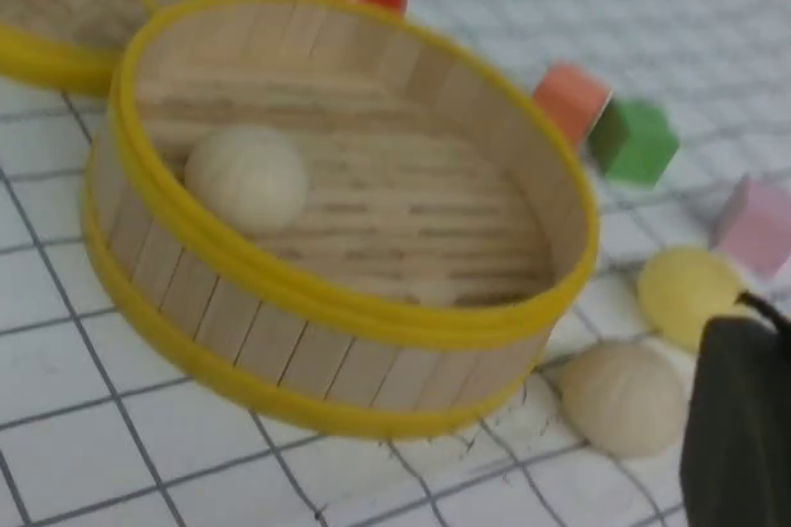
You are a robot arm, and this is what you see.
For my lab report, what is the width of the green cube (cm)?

4.6

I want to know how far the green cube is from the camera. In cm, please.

64.4

